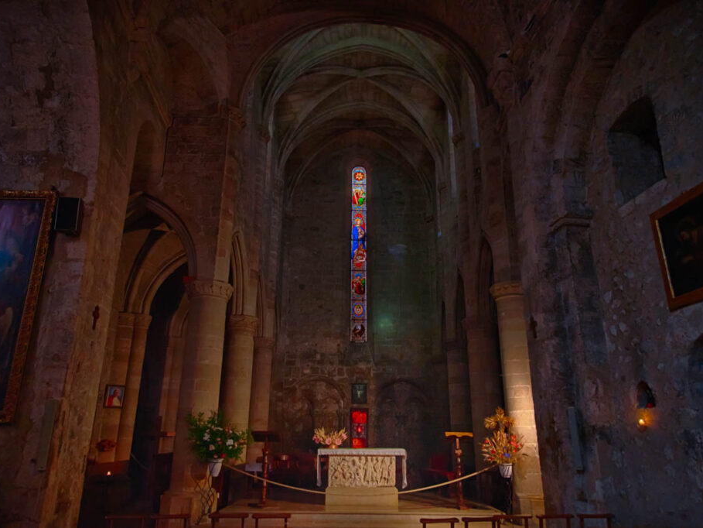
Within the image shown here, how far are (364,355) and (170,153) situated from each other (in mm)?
11708

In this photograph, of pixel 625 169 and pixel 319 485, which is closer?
pixel 625 169

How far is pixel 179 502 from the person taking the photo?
9.30 meters

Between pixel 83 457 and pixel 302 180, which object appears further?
pixel 302 180

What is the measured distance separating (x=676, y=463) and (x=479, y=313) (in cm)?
786

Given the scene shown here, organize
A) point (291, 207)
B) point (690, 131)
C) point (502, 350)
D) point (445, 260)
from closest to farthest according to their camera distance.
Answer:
point (690, 131) → point (502, 350) → point (445, 260) → point (291, 207)

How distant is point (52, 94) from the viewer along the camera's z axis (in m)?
6.89

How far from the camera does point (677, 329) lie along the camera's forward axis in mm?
5581

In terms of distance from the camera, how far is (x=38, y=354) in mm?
6071

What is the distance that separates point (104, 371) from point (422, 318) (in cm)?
1200

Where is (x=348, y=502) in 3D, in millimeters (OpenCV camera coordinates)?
(-65, 4967, 10836)

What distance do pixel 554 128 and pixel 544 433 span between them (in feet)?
14.6

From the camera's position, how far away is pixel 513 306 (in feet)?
35.5

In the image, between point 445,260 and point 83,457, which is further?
point 445,260

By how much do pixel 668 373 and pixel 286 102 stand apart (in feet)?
53.9

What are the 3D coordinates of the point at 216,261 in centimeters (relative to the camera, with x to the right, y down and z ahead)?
(-285, -6, 1095)

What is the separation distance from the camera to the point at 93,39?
22.0ft

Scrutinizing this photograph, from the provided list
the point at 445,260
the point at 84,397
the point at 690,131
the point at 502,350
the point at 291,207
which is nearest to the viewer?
the point at 690,131

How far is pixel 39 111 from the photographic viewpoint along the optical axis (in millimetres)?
6904

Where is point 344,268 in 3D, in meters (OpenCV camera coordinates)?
(-0.29, 0.18, 21.69)

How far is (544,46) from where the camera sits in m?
8.04

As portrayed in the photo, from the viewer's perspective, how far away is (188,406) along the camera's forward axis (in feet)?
33.2

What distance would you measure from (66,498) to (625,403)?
674 centimetres
